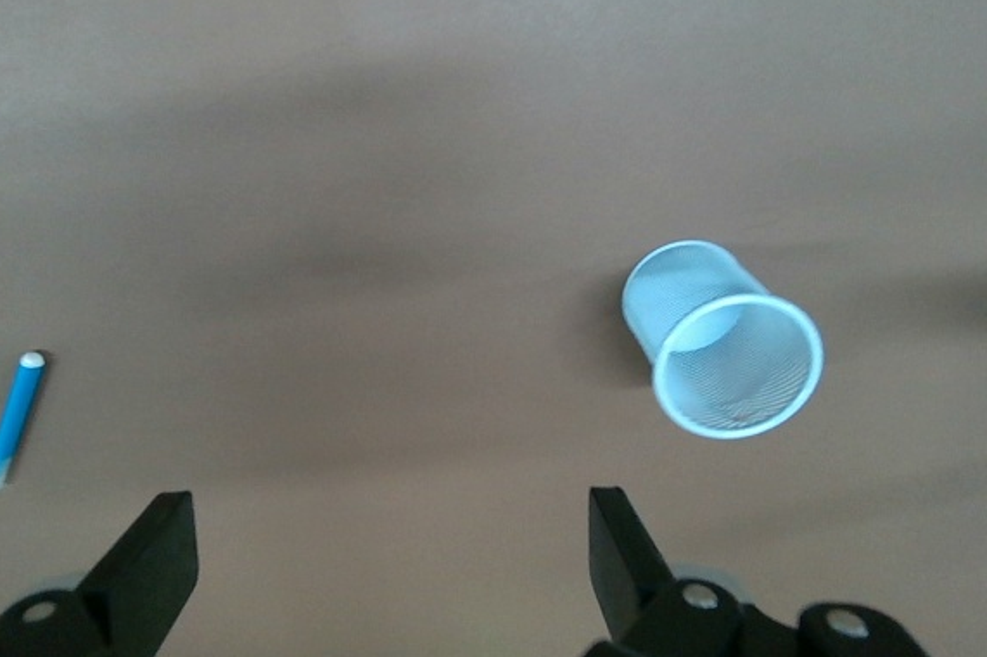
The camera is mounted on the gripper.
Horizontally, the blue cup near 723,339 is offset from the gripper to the right.
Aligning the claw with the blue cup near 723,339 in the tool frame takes 8.1 in right and 1.1 in down.
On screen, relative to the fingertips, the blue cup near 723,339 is higher.
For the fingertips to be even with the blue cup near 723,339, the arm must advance 11.0 in.
